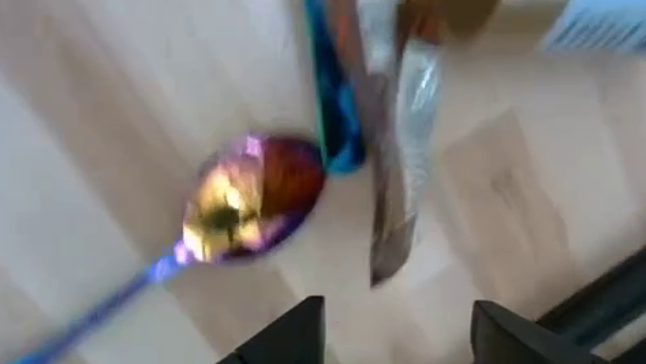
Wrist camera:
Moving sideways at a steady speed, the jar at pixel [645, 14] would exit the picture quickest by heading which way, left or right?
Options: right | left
right
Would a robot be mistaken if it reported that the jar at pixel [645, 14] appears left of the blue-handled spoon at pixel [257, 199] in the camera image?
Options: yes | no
yes
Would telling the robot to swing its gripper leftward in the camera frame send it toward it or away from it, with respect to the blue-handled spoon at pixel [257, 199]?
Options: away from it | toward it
toward it
